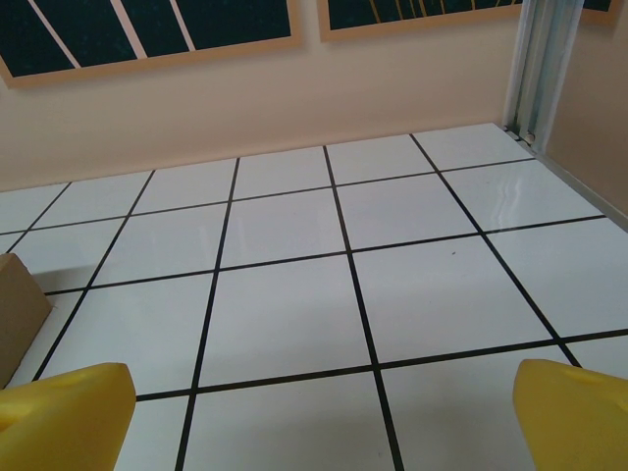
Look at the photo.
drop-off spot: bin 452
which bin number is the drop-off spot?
bin 452
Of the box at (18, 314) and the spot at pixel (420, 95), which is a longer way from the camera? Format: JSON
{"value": "spot at pixel (420, 95)"}
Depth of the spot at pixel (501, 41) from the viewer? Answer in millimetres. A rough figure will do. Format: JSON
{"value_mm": 432}
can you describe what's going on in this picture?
it's a view across a white tiled surface with dark grout lines, with a yellow gripper finger poking in at each bottom corner. a brown boxy object sits at the left edge. behind the tiles there's a pale wall with the lower parts of two dark framed pictures.
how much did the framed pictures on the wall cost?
can't tell from the photo
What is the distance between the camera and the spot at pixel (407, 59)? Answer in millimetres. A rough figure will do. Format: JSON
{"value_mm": 436}
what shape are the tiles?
four-sided, like squares or rectangles
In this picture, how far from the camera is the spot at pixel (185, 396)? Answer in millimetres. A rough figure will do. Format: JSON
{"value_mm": 207}
